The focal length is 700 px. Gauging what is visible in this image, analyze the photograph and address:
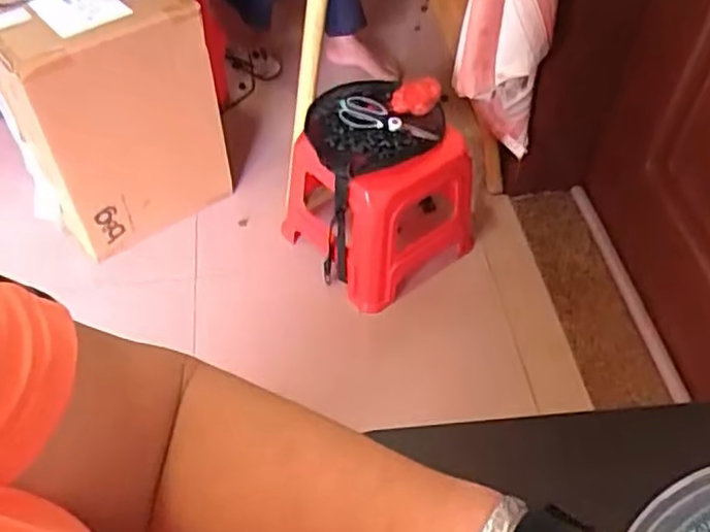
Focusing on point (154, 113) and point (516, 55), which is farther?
point (154, 113)

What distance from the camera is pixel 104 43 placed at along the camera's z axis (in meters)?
1.320

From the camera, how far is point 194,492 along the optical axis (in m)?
0.314

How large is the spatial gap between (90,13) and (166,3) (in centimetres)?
16.6

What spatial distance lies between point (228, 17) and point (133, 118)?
1.241 ft

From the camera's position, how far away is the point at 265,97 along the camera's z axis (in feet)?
6.132

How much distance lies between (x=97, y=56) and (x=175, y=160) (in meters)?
0.265

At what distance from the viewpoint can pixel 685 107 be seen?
1.203 m

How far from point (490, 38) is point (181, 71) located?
0.598m

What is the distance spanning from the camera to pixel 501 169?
1.636 metres

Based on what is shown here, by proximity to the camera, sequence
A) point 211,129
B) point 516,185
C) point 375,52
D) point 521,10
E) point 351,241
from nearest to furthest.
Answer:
point 521,10 < point 351,241 < point 211,129 < point 516,185 < point 375,52

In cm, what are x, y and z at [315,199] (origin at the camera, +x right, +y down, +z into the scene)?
(-8.5, -14.3, 149.2)

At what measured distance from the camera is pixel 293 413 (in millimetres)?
329

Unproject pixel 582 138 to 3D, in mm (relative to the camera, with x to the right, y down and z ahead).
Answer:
(511, -286, 1562)

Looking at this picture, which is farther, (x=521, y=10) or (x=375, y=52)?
(x=375, y=52)

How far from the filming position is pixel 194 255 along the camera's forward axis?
1.504 meters

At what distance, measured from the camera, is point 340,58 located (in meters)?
1.982

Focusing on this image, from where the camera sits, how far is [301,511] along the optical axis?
28.8 cm

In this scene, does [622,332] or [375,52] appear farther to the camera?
[375,52]

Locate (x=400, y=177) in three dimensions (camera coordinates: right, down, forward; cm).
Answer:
(8.1, -15.6, 123.3)

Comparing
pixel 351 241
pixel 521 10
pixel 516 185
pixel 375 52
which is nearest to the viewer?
pixel 521 10

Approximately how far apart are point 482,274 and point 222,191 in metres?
0.606

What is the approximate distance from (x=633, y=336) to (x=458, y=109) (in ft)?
2.240
